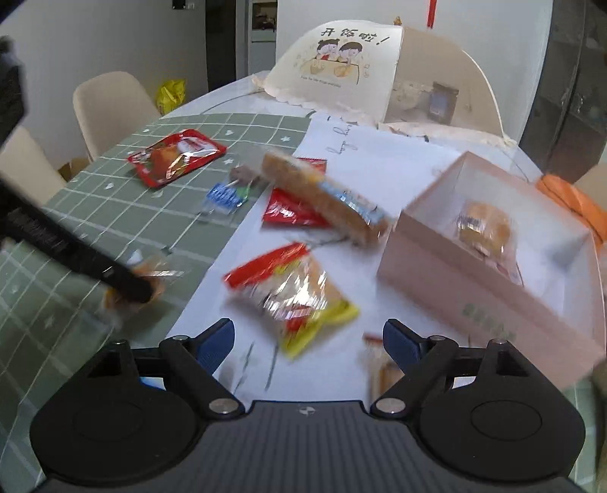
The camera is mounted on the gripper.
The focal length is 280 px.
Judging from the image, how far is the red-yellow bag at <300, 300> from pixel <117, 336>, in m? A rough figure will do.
Around 0.14 m
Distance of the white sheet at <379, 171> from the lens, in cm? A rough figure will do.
Around 36 cm
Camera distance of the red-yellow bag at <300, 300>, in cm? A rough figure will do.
Around 19 cm
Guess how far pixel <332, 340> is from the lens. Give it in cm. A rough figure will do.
Around 19 cm
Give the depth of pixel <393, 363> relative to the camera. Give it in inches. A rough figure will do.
Around 7 in
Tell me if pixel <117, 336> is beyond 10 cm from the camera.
Yes
